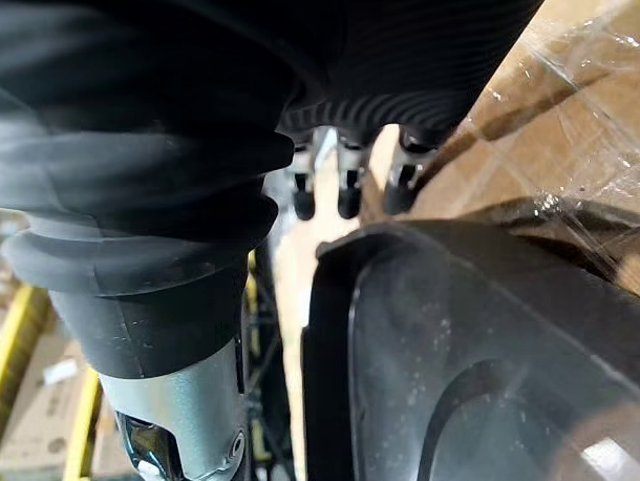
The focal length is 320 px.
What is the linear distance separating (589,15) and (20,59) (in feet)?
0.414

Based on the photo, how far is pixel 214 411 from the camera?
0.068 m

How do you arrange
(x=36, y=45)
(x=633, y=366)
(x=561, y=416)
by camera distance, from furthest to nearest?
(x=561, y=416), (x=633, y=366), (x=36, y=45)

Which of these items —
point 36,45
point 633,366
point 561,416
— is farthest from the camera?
point 561,416

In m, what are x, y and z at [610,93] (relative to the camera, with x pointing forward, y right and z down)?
(0.088, 0.078, -0.039)

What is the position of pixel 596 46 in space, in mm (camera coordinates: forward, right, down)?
(88, 75, -52)

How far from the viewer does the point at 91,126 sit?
3.8cm

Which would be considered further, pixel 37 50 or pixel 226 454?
pixel 226 454

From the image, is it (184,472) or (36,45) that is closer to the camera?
(36,45)

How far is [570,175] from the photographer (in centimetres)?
9.9

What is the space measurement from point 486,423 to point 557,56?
0.119 m

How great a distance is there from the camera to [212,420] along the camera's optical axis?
68mm

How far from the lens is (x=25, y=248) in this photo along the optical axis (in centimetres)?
4.6

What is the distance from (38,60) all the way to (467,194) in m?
0.128

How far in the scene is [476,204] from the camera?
0.123 metres

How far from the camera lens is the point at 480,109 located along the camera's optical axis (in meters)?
0.117

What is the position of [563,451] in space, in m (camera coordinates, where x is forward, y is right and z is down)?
(0.082, 0.064, 0.055)

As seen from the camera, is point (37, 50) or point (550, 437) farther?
point (550, 437)

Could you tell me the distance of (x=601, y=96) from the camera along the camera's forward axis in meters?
0.089

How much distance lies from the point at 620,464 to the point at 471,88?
0.091 m

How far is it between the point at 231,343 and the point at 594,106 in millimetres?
116

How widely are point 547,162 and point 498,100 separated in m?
0.027

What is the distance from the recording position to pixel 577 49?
9.2 centimetres
